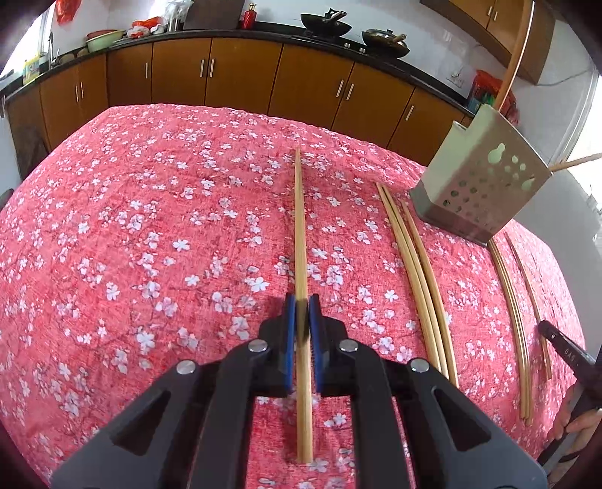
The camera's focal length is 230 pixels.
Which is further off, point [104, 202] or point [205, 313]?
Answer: Point [104, 202]
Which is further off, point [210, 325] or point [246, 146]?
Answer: Point [246, 146]
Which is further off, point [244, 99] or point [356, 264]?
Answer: Point [244, 99]
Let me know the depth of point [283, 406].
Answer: 92 millimetres
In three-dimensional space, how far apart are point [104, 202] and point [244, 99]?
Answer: 1213 millimetres
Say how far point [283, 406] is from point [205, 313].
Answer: 63 millimetres
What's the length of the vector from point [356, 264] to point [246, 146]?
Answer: 165 millimetres
